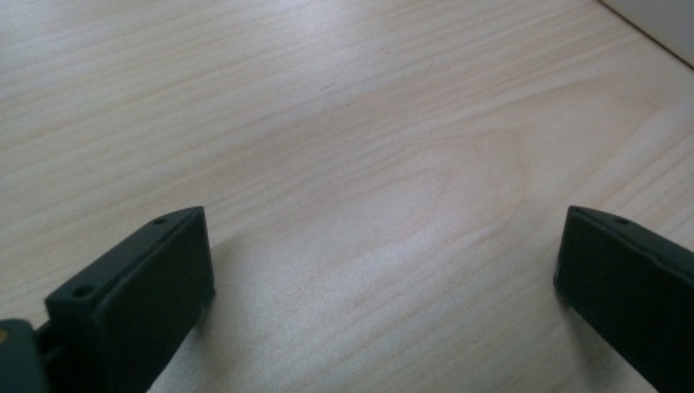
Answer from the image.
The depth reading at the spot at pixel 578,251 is 0.085 m.
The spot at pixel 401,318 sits 0.106 m from the camera.
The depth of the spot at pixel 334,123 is 0.136 m.
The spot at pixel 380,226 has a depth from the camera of 0.119 m.
